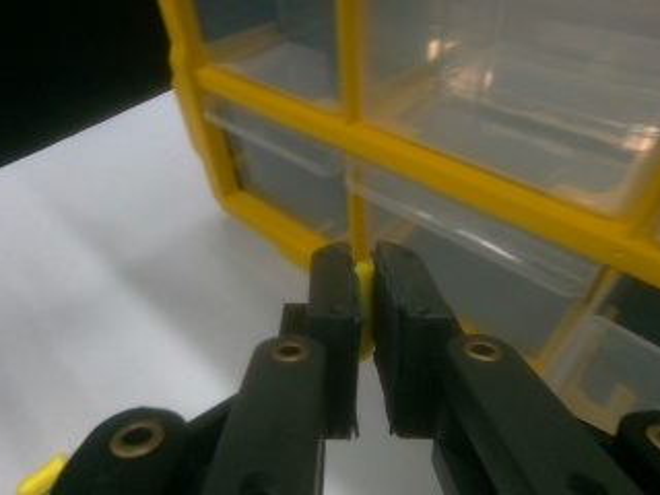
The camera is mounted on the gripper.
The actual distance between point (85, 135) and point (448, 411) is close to 49 centimeters.
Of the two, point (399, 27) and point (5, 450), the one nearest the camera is point (399, 27).
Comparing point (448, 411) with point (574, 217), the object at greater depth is point (574, 217).
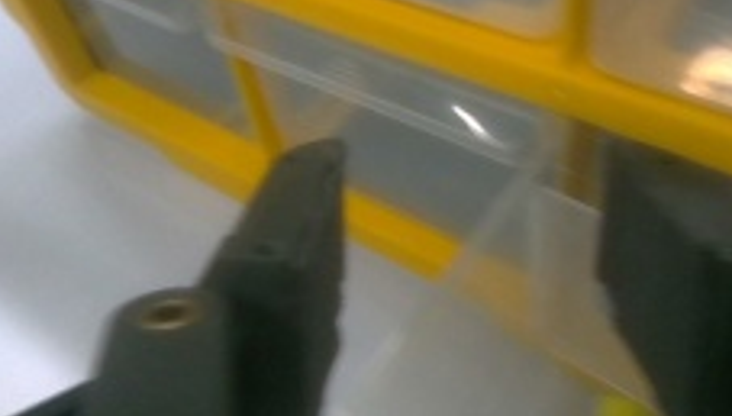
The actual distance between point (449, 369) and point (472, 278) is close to 3 centimeters.
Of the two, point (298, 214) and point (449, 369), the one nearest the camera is point (298, 214).
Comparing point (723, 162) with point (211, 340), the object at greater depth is point (723, 162).
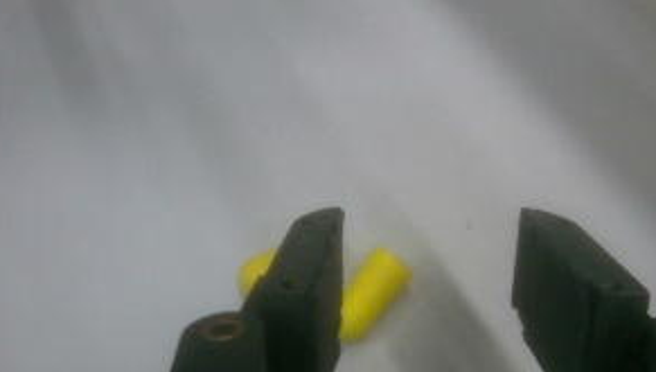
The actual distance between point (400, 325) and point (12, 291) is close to 11 centimeters.
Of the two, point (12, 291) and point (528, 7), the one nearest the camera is point (12, 291).
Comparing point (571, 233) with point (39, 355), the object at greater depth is point (39, 355).
